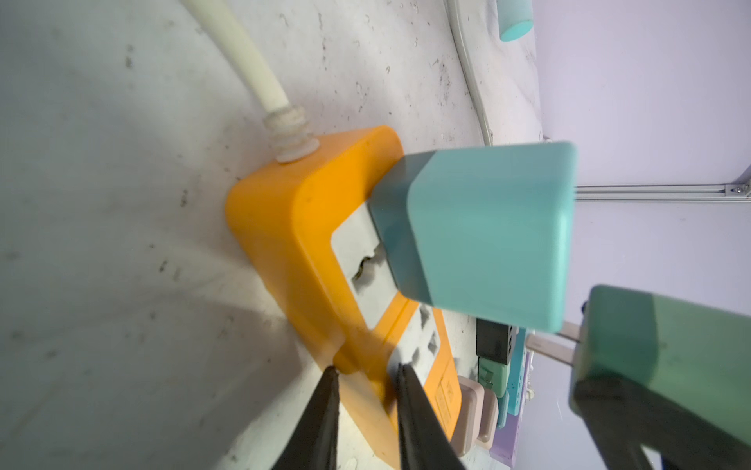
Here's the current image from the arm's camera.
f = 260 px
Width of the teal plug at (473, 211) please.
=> Approx. 0.044 metres
